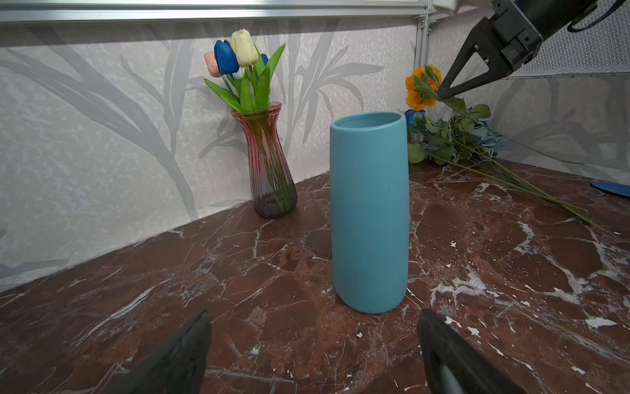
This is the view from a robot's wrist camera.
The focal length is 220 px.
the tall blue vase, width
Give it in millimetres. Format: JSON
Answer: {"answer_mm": 83}
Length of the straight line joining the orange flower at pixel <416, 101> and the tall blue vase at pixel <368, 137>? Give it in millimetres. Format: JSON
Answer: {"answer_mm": 256}
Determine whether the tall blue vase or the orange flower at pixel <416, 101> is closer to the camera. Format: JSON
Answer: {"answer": "tall blue vase"}
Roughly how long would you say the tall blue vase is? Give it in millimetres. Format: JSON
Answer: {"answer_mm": 222}
